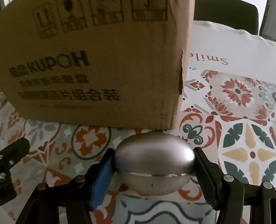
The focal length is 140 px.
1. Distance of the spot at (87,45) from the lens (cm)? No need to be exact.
7 cm
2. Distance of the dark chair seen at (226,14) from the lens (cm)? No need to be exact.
42 cm
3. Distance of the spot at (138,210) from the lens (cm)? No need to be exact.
10 cm
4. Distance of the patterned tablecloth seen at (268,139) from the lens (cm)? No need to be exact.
12 cm
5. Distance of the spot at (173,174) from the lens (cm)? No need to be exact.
9 cm
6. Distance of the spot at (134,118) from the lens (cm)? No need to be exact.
13 cm
